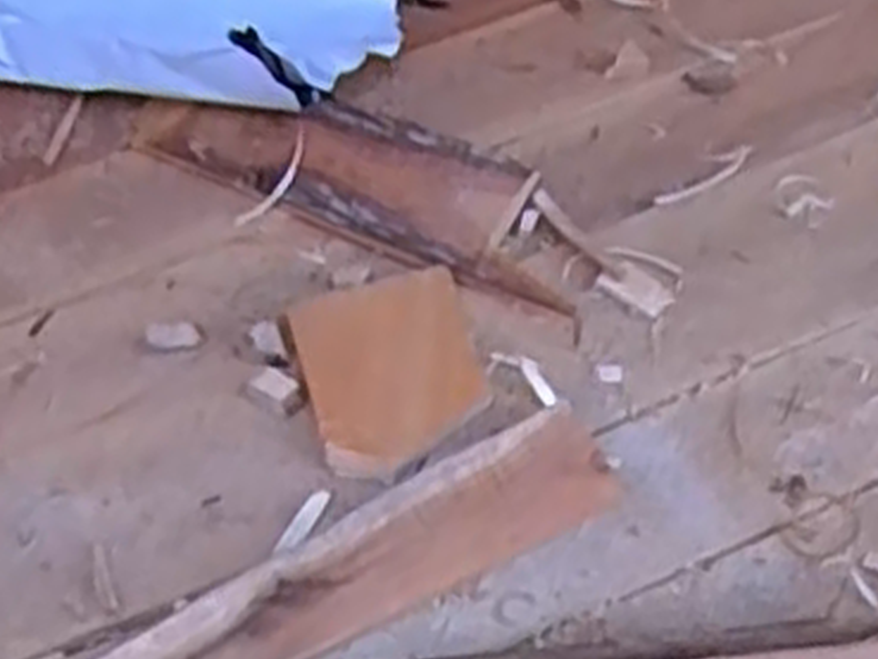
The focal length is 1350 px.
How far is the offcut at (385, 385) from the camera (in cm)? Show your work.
Edge pixels: (329, 291), (389, 478)
Physical span ≈ 10.6 cm
Span in the image = √((389 − 329)² + (478 − 291)²) = 196 px
Distance = focal length × physical span / span in the image = 1350 × 10.6 / 196 = 73.0 cm
